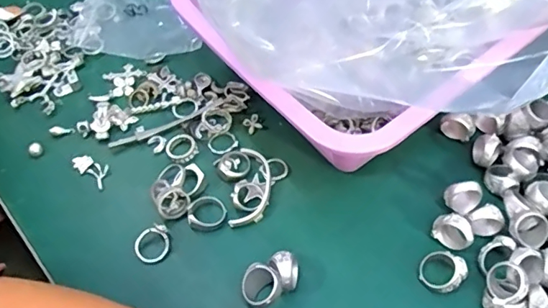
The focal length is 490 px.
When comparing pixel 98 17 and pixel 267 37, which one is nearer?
pixel 267 37

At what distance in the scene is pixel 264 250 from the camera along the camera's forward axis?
33.9cm

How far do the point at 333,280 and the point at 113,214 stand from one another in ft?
0.536

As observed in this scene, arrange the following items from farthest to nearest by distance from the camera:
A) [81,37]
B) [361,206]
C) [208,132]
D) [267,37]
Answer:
1. [81,37]
2. [208,132]
3. [361,206]
4. [267,37]

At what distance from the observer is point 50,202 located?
369 mm

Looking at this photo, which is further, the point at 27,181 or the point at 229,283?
the point at 27,181

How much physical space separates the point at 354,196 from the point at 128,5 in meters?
0.289

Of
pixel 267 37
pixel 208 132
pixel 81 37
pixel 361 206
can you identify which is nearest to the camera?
pixel 267 37

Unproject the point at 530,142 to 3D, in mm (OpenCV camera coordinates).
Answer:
(188, -9, 354)

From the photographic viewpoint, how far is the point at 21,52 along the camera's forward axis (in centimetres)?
44.9

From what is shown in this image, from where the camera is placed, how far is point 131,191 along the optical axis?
37.1cm

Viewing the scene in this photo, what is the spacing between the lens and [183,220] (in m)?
0.357

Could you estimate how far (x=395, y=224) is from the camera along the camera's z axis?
34.4 centimetres

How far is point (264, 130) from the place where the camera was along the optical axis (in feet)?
1.310

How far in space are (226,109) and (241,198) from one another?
3.39 inches

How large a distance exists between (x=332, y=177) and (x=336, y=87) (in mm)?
73

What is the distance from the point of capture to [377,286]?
32.3 centimetres

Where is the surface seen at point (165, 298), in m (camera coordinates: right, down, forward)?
(-0.071, 0.095, 0.329)

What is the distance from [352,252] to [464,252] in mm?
76

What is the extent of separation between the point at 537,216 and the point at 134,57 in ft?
1.149

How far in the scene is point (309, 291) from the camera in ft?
1.063

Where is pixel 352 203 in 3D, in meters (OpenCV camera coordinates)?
(0.057, 0.036, 0.356)

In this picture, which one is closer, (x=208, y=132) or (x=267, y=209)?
(x=267, y=209)
